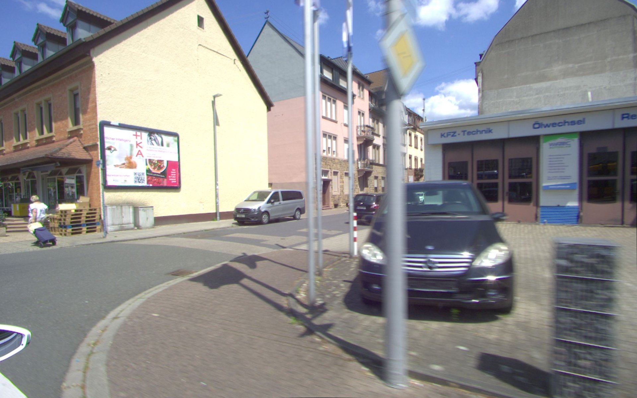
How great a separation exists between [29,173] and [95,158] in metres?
7.43

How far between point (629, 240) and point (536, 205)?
11.4 feet

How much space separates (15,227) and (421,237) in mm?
19671

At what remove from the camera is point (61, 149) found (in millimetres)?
13719

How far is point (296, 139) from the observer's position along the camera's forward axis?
30376 millimetres

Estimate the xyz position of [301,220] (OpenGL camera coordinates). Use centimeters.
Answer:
(-105, -91, -1981)

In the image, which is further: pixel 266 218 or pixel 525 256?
pixel 266 218

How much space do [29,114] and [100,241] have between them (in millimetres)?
12835

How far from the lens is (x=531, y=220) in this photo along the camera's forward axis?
40.3 ft

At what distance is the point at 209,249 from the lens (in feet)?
32.2

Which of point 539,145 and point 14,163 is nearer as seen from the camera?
point 539,145

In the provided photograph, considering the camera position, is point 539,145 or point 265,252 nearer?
point 265,252

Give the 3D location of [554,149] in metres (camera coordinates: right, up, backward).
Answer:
(8.47, 1.94, -11.70)

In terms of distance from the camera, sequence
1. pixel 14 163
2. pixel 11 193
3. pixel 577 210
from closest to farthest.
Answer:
pixel 577 210, pixel 14 163, pixel 11 193

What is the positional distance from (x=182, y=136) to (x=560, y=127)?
55.8 feet

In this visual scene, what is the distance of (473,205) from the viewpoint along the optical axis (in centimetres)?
583

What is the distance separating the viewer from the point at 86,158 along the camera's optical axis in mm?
14134

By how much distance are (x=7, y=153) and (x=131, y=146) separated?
12.1 m

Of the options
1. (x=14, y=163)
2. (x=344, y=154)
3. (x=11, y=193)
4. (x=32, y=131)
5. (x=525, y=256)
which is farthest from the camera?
(x=344, y=154)

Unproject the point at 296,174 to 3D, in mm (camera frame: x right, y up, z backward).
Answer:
(-2093, 2766, -30484)

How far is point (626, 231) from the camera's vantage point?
10.1m

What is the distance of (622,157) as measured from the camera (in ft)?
35.5

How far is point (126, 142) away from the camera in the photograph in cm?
1494
